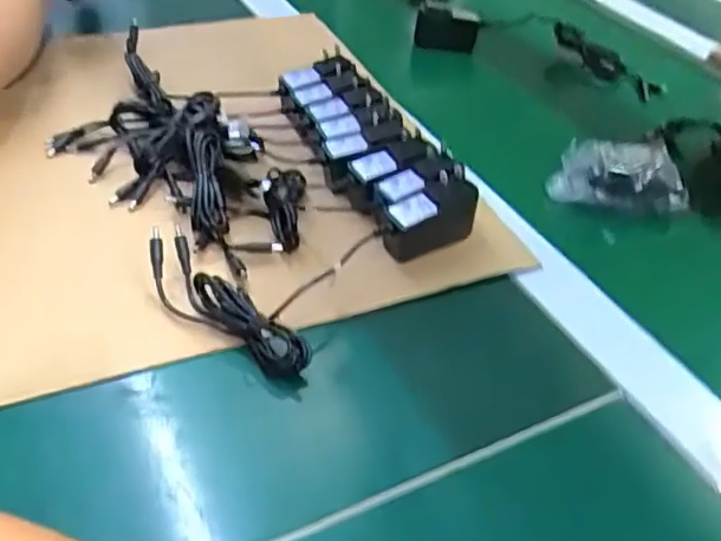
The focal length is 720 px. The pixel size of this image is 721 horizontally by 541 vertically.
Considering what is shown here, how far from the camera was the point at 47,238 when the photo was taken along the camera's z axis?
21.94 inches

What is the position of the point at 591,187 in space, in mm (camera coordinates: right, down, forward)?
(191, -69, 592)

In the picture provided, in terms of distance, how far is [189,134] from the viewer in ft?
1.79

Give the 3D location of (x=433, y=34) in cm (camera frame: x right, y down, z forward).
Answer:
(8.2, -26.7, 81.1)

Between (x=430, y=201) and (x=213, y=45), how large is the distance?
378mm

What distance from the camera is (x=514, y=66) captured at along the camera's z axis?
846 millimetres

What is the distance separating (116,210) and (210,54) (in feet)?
0.93

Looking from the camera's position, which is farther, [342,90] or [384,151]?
[342,90]

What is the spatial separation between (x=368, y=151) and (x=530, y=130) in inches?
16.11

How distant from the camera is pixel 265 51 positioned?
2.520 feet

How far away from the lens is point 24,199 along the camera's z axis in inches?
22.11

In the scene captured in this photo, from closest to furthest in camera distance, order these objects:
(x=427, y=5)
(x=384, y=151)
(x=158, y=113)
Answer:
(x=384, y=151)
(x=158, y=113)
(x=427, y=5)

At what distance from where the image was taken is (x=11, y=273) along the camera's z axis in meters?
0.55

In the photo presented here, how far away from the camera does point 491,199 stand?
546 millimetres

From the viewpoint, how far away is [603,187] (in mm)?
592

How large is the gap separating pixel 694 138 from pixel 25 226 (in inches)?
24.39

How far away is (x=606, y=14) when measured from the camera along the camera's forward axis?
98.4cm

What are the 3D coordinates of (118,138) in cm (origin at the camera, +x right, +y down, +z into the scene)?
(-20.3, -11.1, 60.1)

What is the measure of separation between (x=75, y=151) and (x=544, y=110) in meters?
0.55

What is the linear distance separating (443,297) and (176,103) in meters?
0.30

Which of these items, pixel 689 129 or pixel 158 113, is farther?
pixel 689 129

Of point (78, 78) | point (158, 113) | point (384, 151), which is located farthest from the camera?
point (78, 78)

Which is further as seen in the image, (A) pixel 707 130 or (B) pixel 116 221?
(A) pixel 707 130
